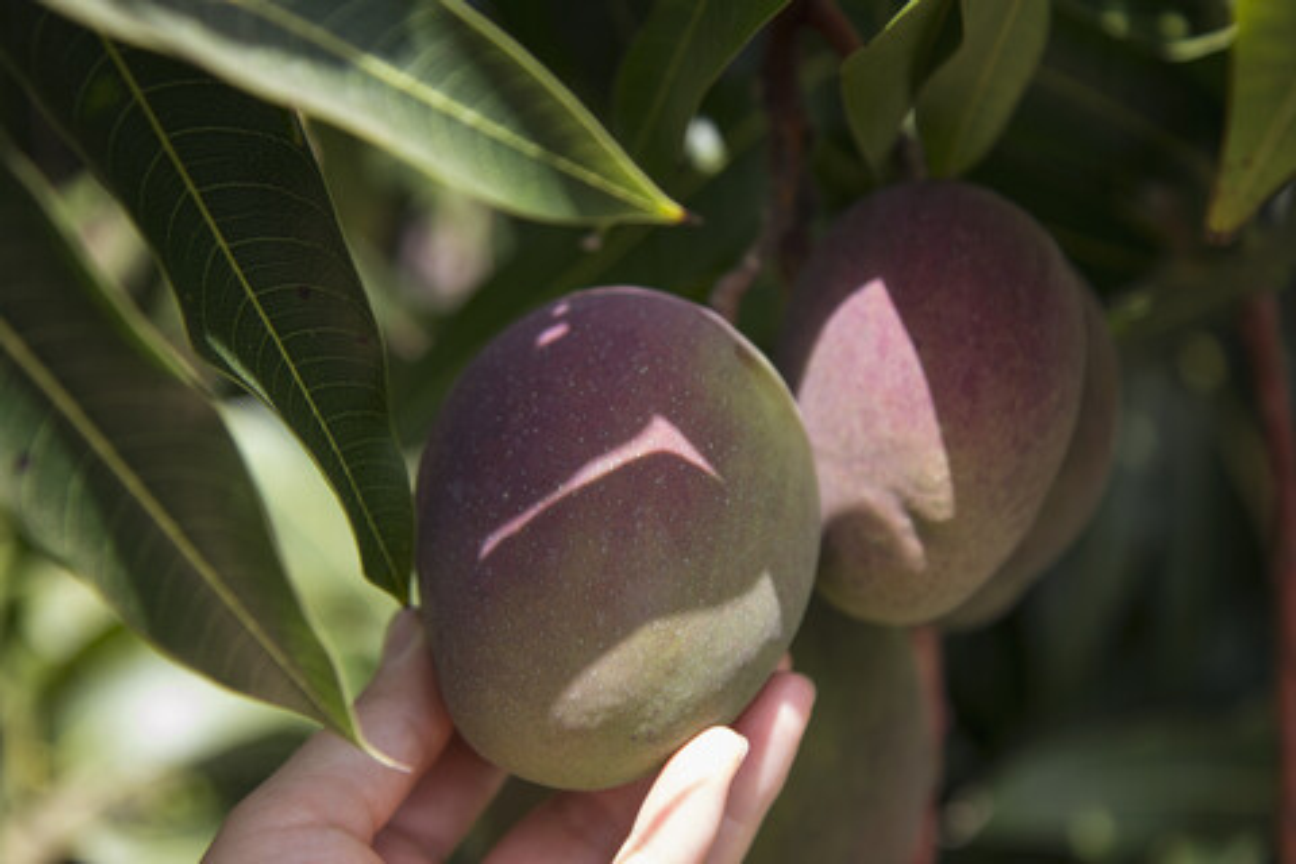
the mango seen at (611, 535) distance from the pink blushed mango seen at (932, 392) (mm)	81
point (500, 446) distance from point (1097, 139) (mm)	237
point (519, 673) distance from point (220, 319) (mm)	87
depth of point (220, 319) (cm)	39.1
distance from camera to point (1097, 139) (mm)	585
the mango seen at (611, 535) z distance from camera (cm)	41.0
